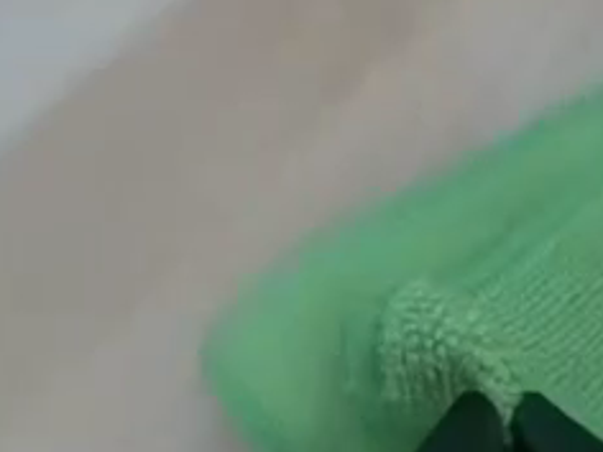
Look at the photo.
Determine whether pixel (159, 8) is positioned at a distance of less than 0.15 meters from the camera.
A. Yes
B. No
B
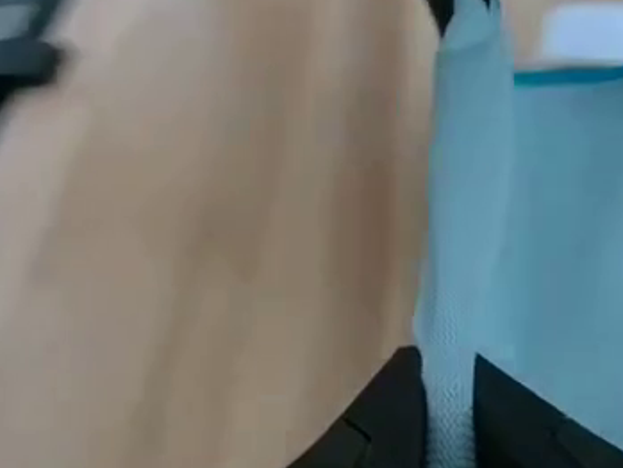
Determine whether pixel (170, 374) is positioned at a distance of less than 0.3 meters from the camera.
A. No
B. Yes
B
